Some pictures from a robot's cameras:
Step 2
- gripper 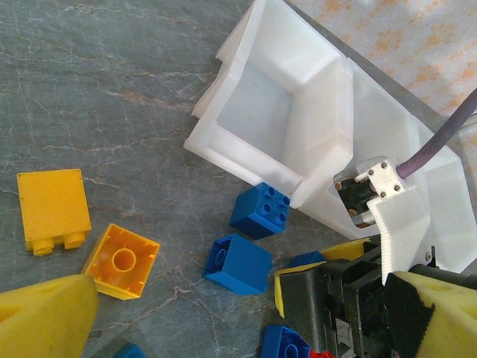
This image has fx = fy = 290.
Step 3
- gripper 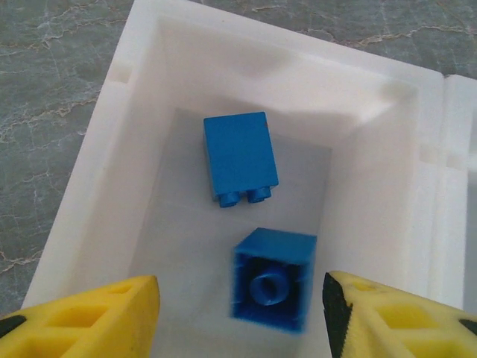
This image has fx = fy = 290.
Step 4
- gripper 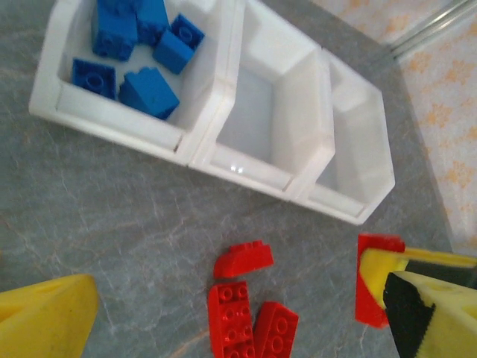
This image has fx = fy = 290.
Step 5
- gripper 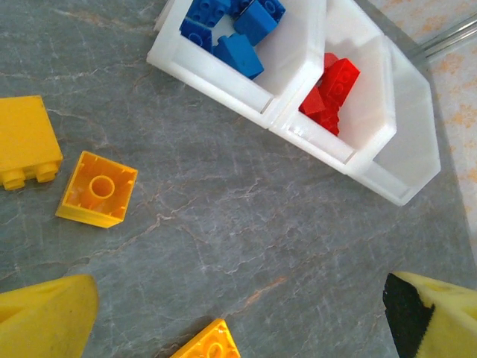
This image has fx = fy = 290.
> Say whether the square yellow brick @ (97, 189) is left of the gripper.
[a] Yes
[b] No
a
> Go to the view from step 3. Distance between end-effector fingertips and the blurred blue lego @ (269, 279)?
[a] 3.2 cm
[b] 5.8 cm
a
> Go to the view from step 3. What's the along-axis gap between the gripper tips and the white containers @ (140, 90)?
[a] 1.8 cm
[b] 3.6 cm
b
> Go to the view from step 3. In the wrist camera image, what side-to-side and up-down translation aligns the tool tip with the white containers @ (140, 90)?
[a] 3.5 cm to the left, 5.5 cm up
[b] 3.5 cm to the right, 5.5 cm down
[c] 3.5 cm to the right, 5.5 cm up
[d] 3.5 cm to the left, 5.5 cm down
a
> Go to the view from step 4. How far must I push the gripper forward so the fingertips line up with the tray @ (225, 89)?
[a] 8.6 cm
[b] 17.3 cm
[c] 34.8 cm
b
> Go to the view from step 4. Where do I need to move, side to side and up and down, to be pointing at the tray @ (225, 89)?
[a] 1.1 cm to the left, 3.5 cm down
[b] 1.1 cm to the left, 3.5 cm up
b
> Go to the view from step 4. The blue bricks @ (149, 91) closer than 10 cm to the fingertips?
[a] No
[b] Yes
a
